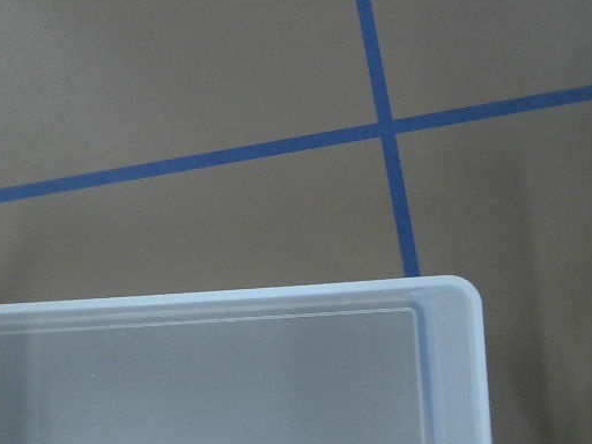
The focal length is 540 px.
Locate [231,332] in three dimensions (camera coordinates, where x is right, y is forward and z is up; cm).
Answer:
(-4.2, 35.1, -7.2)

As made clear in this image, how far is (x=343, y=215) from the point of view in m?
0.357

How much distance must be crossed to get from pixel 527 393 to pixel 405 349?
0.262ft

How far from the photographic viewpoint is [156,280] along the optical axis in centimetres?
36.1

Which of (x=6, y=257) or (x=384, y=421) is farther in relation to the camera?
(x=6, y=257)

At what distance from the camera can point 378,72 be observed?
14.52 inches

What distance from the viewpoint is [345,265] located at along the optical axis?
35.2 centimetres

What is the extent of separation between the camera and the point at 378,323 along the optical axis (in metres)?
0.344

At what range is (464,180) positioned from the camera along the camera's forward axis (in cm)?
35.4

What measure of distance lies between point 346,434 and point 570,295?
0.167m

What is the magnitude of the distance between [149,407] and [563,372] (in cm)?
26.4

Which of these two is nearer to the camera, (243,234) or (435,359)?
(435,359)

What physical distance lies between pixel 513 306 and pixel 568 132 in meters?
0.121

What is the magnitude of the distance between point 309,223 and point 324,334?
0.240 feet

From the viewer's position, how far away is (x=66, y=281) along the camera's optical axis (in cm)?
36.6

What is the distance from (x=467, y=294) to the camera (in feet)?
0.809

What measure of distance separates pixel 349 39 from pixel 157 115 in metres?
0.143

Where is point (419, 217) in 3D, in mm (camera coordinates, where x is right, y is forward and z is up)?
(81, 353, 3)

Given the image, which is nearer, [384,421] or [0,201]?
[384,421]

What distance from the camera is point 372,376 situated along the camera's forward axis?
340 mm

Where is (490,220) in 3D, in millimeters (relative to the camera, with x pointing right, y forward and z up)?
(127, 349, 1)
